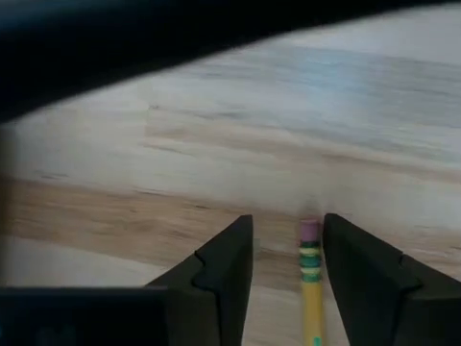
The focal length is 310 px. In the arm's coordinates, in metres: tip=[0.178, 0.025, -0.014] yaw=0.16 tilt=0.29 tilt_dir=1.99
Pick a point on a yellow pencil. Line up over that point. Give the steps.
Yellow pencil: pixel (310, 234)
Spot straight below the gripper: (291, 228)
Error right in the image ≈ 0.007 m
Error up in the image ≈ -0.002 m
Image right, in the arm's axes = (cos(yaw), sin(yaw)) = (cos(0.16), sin(0.16)) = (0.987, 0.159)
Image up, in the arm's axes = (-sin(yaw), cos(yaw)) = (-0.159, 0.987)
Move = error right × image right + error up × image up = 0.007 × (0.987, 0.159) + (-0.002) × (-0.159, 0.987) = (0.007, -0.001) m
New position = tip + move = (0.178, 0.025) + (0.007, -0.001) = (0.185, 0.024) m
Distance to move = √(0.007² + (-0.001)²) = 0.007 m
Lined up before the move (within 0.02 m)? 0.007 < 0.02, so yes
